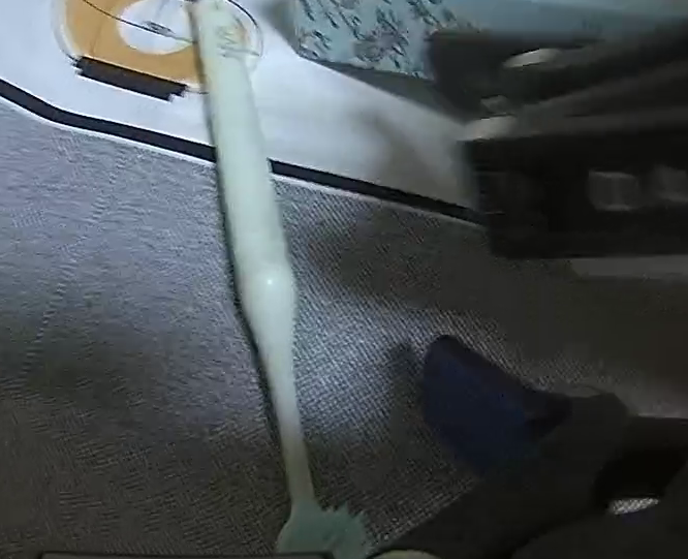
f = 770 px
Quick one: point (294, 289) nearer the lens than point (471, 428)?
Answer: no
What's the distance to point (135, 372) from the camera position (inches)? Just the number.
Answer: 6.3
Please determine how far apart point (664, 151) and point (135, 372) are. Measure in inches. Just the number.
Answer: 4.6
